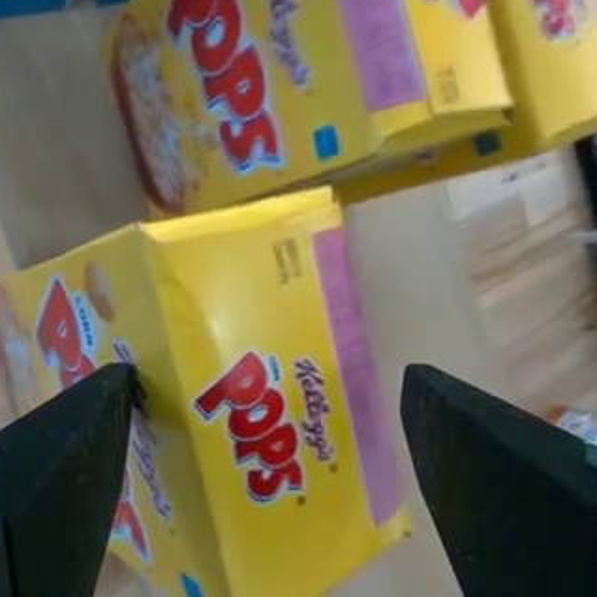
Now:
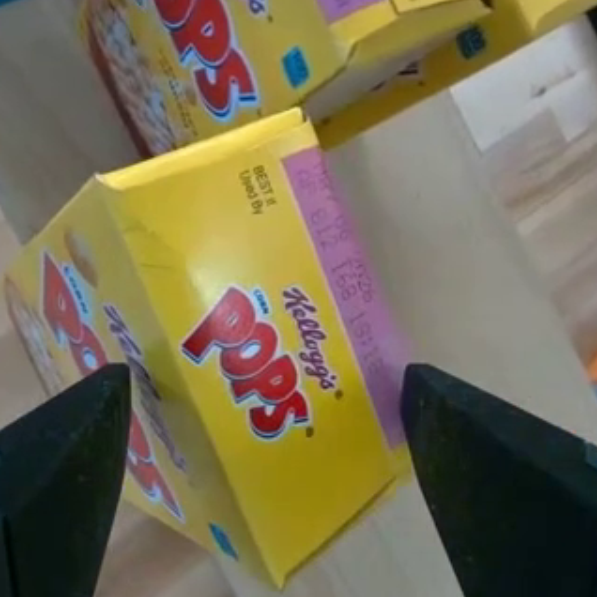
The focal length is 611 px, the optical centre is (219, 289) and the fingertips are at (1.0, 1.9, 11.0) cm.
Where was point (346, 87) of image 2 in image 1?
[367, 166]
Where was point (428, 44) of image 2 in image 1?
[449, 140]
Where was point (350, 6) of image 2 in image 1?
[391, 100]
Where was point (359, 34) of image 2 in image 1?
[396, 127]
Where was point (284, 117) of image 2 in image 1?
[318, 195]
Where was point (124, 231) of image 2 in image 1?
[158, 282]
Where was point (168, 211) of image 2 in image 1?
[201, 268]
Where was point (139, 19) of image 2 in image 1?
[171, 58]
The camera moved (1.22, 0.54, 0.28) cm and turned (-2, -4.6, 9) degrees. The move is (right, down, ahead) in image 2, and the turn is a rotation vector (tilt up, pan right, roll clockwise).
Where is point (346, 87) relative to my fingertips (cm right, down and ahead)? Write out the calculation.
Match in image 1: (367, 166)
Lens distortion: small
With the camera's turn undone = (367, 166) rotated by (2, 4.6, -9) degrees = (398, 114)
Parallax in x = 398 − 346 = 52 px
Pixels from centre = 398 − 219 = 179 px
Depth = (focal length × move right − pixels from centre × move ahead) ÷ parallax = (611 × 1.22 − 179 × 0.28) ÷ 52 = (745.42 − 50.12) ÷ 52 = 695.3 ÷ 52 = 13.4 cm
Right of the camera = (x − centre x) × depth ÷ focal length = (346 − 219) × 13.4 ÷ 611 = 2.8 cm
Down from the camera = (y − centre y) × depth ÷ focal length = (87 − 289) × 13.4 ÷ 611 = -4.4 cm
Offset = (right, down, depth) − fingertips = (2.8, -4.4, 13.4) − (1.0, 1.9, 11.0) = (1.8, -6.3, 2.4) cm
Between the fingers? no
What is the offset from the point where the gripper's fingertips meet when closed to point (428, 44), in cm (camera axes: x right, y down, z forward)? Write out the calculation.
Match in image 1: (449, 140)
Lens distortion: small
With the camera's turn undone = (449, 140) rotated by (2, 4.6, -9) degrees = (480, 72)
Parallax in x = 480 − 428 = 52 px
Pixels from centre = 480 − 219 = 261 px
Depth = (focal length × move right − pixels from centre × move ahead) ÷ parallax = (611 × 1.22 − 261 × 0.28) ÷ 52 = (745.42 − 73.08) ÷ 52 = 672.34 ÷ 52 = 12.9 cm
Right of the camera = (x − centre x) × depth ÷ focal length = (428 − 219) × 12.9 ÷ 611 = 4.4 cm
Down from the camera = (y − centre y) × depth ÷ focal length = (44 − 289) × 12.9 ÷ 611 = -5.2 cm
Offset = (right, down, depth) − fingertips = (4.4, -5.2, 12.9) − (1.0, 1.9, 11.0) = (3.4, -7.1, 1.9) cm
Between the fingers? no
